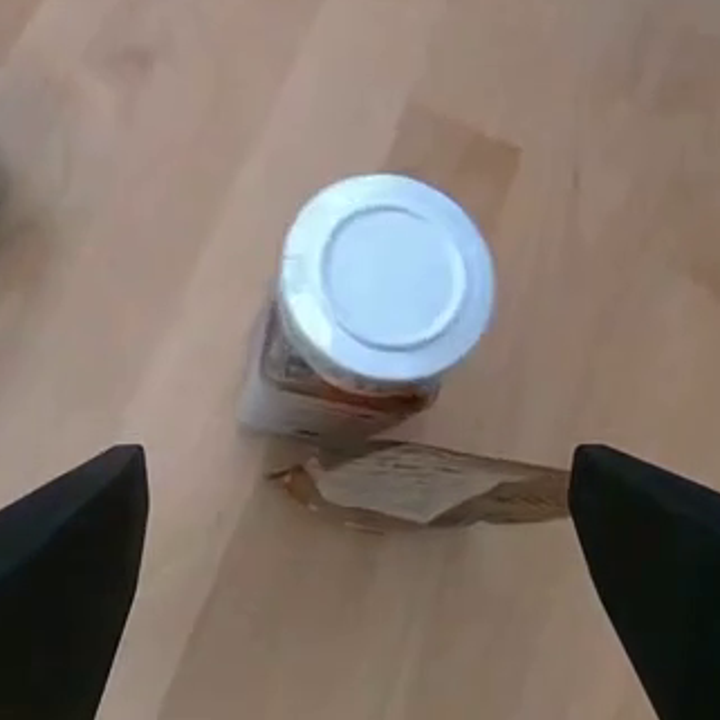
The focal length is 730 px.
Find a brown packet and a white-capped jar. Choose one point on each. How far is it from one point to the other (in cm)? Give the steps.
Brown packet: at (380, 485), depth ~ 17.5 cm
White-capped jar: at (380, 308), depth ~ 14.4 cm
Offset in the image plane ~ 4.0 cm
Depth offset = 17.5 - 14.4 = 3.1 cm
Distance = sqrt(offset in the image plane**2 + depth offset**2) = sqrt(4.0**2 + 3.1**2) = 5.1 cm
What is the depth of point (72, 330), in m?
0.24
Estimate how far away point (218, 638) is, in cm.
22.5
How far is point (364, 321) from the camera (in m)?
0.14
